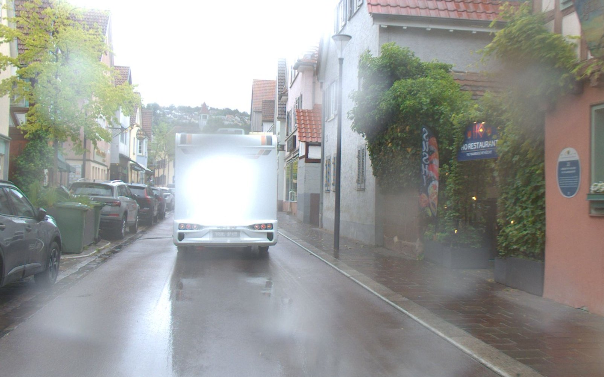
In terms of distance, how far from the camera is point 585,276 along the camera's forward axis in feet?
25.9

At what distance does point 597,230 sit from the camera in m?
7.67

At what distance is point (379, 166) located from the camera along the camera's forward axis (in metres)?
15.1

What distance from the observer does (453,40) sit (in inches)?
650

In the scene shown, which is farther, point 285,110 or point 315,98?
point 285,110

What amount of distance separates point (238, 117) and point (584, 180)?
23.3 ft

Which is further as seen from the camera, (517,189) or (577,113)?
(517,189)

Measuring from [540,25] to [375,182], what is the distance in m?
8.40

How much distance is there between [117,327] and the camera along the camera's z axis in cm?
688

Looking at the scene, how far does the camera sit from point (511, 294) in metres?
8.81

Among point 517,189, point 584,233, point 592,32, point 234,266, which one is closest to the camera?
point 592,32

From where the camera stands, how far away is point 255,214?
12.9m

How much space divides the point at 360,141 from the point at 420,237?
5.36 meters

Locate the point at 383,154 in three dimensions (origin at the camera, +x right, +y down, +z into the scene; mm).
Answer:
(1937, -786, 14524)

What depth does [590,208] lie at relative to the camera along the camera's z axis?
25.6 feet

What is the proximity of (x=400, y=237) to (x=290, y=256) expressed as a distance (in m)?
2.66

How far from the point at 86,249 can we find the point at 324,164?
36.7 ft

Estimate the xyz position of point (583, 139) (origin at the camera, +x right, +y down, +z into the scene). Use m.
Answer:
(3.63, -0.61, 7.90)

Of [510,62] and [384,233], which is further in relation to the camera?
[384,233]

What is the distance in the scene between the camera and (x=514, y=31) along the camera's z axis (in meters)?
8.64

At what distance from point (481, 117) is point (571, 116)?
246 cm

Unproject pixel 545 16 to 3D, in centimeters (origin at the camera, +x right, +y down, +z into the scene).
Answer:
(333, -225, 839)

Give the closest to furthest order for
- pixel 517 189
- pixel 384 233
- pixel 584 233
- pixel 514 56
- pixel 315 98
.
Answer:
pixel 584 233
pixel 514 56
pixel 517 189
pixel 384 233
pixel 315 98
